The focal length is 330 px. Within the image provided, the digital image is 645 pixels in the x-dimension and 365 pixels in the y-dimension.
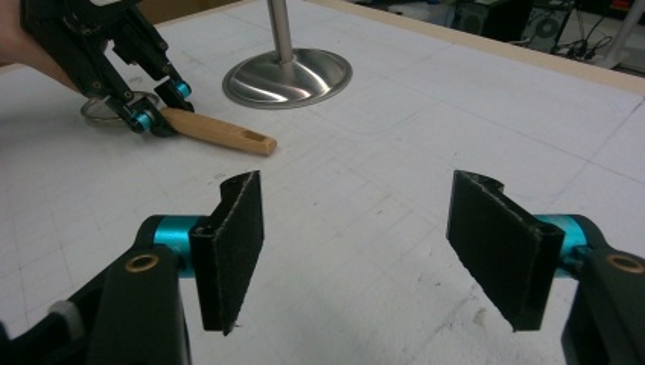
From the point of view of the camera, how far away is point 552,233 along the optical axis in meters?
0.067

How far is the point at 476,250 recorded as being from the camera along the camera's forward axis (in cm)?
9.0

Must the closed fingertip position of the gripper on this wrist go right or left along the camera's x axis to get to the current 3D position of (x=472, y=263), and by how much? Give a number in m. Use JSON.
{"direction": "right", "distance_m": 0.033}

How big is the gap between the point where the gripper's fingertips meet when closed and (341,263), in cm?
9.4

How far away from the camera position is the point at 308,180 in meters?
0.252

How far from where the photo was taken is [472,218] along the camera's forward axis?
0.092 m

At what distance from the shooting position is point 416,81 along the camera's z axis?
0.354 m

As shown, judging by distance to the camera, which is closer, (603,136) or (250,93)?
(603,136)

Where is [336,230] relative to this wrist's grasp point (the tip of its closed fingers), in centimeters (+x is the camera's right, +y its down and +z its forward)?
(0.1, 2.5, 10.3)

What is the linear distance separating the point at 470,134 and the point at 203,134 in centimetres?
22.9

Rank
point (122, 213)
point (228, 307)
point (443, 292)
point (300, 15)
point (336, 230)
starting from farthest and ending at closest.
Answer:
point (300, 15) → point (122, 213) → point (336, 230) → point (443, 292) → point (228, 307)

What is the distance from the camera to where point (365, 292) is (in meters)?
0.182

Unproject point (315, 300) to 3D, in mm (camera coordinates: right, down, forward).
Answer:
(-3, 65, 181)

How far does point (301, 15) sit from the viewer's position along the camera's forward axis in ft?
1.785

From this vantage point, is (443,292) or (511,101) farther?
(511,101)

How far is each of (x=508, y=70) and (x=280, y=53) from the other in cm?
24.8

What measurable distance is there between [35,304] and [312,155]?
0.661 feet

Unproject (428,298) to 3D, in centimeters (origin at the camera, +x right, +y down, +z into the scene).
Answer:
(5.7, 6.3, 17.7)

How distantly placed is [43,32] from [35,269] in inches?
6.58

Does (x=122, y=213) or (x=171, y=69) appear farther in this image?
(x=171, y=69)

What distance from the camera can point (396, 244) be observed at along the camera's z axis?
204 millimetres

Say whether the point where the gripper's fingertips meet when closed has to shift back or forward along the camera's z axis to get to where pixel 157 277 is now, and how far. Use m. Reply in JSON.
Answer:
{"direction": "back", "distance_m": 0.052}

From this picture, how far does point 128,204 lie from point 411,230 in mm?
206

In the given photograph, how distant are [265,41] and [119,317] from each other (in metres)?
0.475

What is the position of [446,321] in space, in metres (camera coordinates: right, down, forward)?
(0.063, 0.071, 0.167)

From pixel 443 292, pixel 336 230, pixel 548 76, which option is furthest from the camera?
pixel 548 76

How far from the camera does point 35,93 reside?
1.314ft
